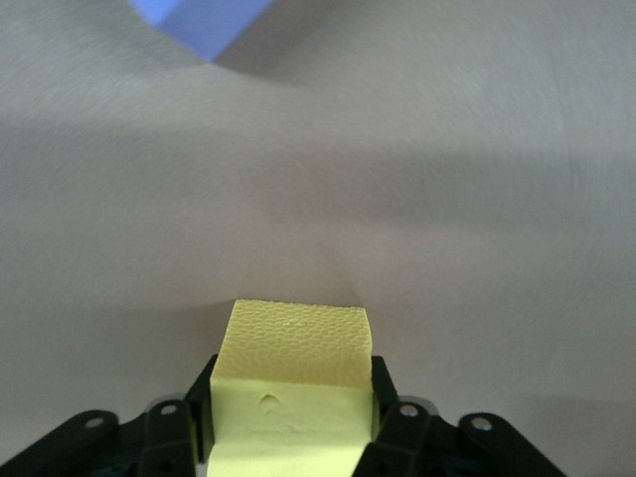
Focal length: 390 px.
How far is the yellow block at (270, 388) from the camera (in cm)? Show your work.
Actual size: about 5.6 cm
Edge pixels: (210, 388), (372, 388)
Apparent size = 372 - 210 = 162 px
Distance from the camera = focal length * actual size / apparent size = 390 * 5.6 / 162 = 13.5 cm
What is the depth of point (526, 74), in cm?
15.5
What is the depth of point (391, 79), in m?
0.154
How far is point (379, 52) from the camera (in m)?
0.151
